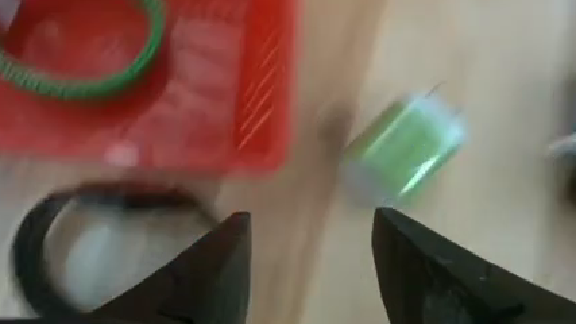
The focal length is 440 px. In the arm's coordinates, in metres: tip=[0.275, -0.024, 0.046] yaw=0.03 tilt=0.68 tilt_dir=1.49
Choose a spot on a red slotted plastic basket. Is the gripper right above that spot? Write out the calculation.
Red slotted plastic basket: at (200, 118)
Where the gripper would land: (290, 254)
Offset right in the image ≈ -0.035 m
Offset up in the image ≈ 0.053 m
Image right, in the arm's axes = (cos(yaw), sin(yaw)) = (cos(0.03), sin(0.03)) = (1.000, 0.030)
Image up, in the arm's axes = (-sin(yaw), cos(yaw)) = (-0.030, 1.000)
Move = offset right * image right + offset up * image up = -0.035 * (1.000, 0.030) + 0.053 * (-0.030, 1.000) = (-0.037, 0.052) m
Goal = tip + move = (0.275, -0.024) + (-0.037, 0.052) = (0.238, 0.028) m
Length of the move = sqrt((-0.037)^2 + 0.052^2) = 0.064 m
Lined up (within 0.02 m)? 0.064 >= 0.02, so no
